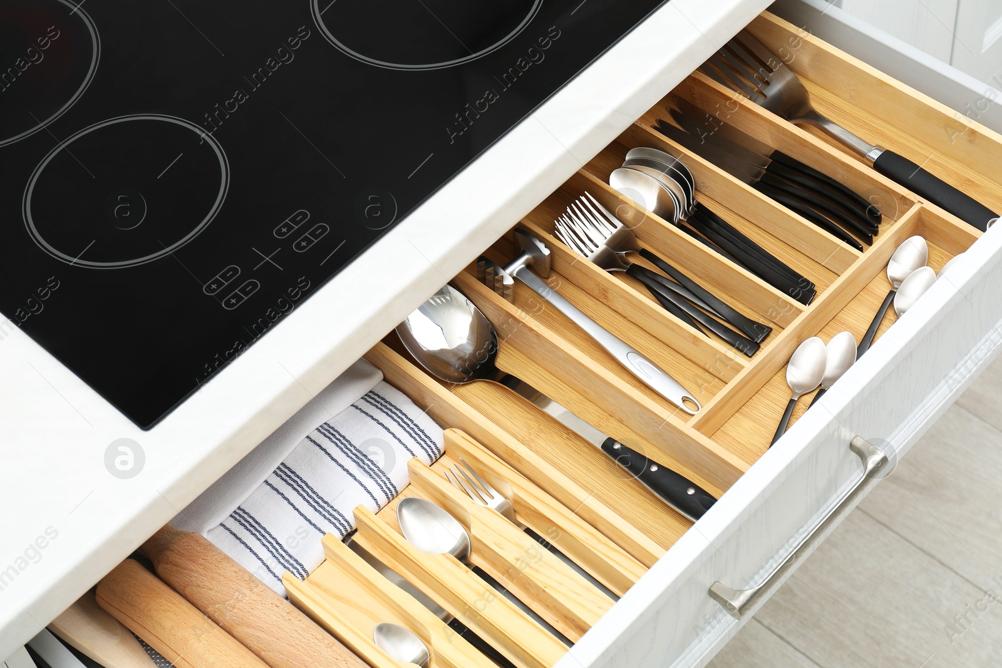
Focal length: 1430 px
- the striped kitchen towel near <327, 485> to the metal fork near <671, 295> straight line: 34 cm.
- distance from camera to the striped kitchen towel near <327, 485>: 117 cm.
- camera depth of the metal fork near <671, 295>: 126 cm.
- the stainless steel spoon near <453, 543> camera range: 114 cm.
